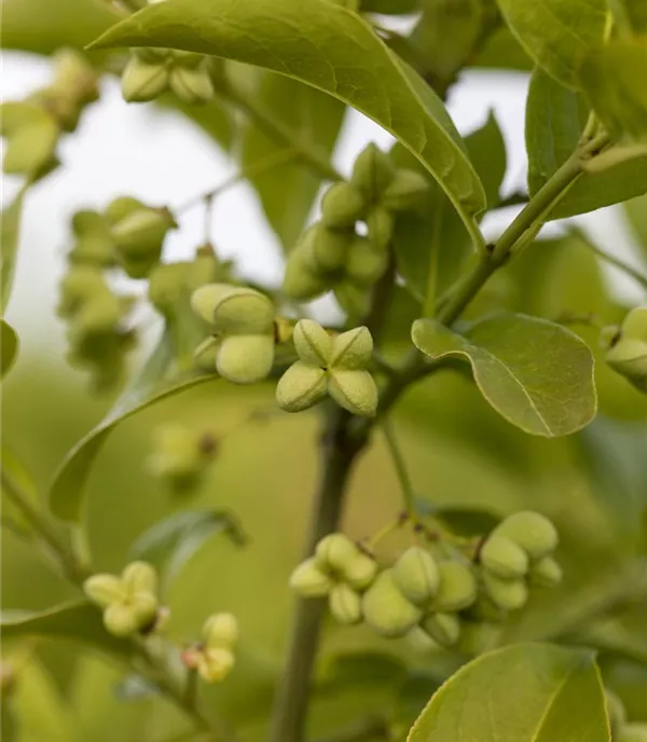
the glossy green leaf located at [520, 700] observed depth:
207 millimeters.
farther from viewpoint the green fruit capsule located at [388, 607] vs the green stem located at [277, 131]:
The green stem.
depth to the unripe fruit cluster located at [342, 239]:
216 millimeters.
